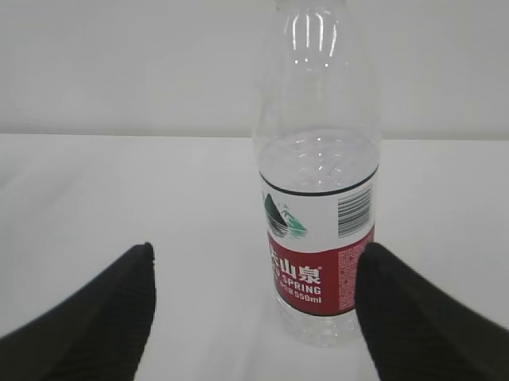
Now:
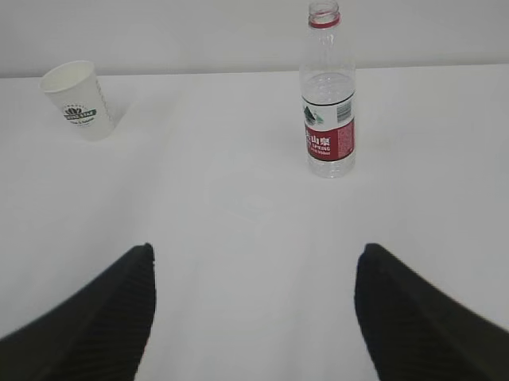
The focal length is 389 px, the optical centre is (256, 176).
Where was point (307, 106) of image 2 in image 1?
[269, 195]
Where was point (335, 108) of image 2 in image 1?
[333, 203]
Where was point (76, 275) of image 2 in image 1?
out of view
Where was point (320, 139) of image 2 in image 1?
[300, 269]
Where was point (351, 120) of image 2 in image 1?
[370, 230]
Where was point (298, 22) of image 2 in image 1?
[277, 74]
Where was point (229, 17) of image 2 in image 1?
[178, 64]
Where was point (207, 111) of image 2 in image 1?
[125, 195]
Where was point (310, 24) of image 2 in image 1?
out of view
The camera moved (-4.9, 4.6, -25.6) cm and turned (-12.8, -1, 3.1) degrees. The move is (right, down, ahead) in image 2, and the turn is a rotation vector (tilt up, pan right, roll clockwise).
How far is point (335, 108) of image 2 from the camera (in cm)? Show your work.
Same point in image 1: (333, 203)
Lens distortion: small
With the camera's turn undone = (333, 203) rotated by (12.8, 1, -3.1) degrees = (340, 111)
Disparity in x = 340 − 335 = 5 px, too small to triangulate
Estimated depth ≈ 44.1 cm
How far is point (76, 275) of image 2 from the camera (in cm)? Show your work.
Same point in image 1: out of view, so can't triangulate
Estimated depth ≈ 47.4 cm
